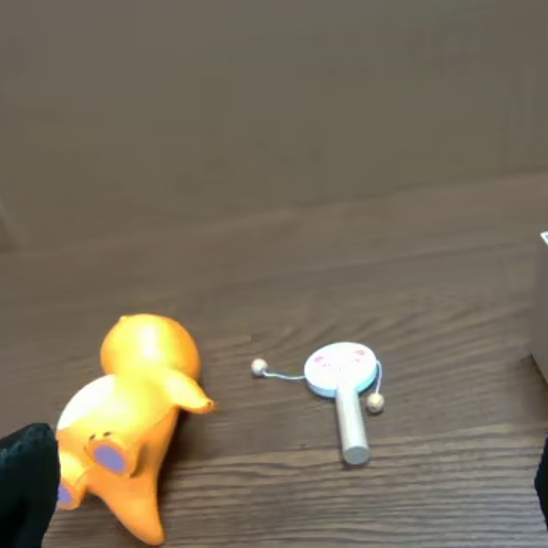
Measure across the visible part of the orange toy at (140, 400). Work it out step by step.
Real size ≈ 11.1 cm
Endpoints: (103, 500), (171, 320)
Size in pixels = sqrt((171 - 103)^2 + (500 - 320)^2) = 192 px
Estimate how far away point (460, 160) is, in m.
0.58
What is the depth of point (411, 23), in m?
0.50
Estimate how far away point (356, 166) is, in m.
0.58
